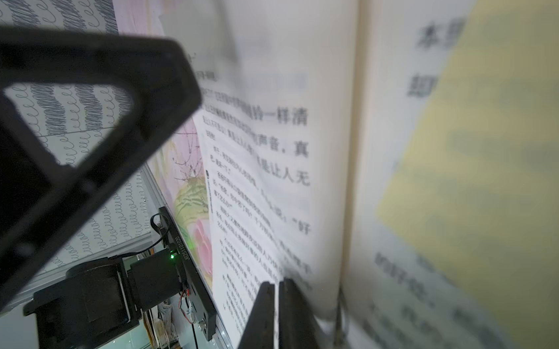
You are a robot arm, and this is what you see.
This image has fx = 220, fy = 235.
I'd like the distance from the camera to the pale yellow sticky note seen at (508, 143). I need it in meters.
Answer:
0.038
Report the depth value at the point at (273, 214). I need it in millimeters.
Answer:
98
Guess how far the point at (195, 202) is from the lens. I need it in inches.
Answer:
9.0
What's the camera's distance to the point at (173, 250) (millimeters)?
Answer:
325
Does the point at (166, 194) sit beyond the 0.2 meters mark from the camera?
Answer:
yes
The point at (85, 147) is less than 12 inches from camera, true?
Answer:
no
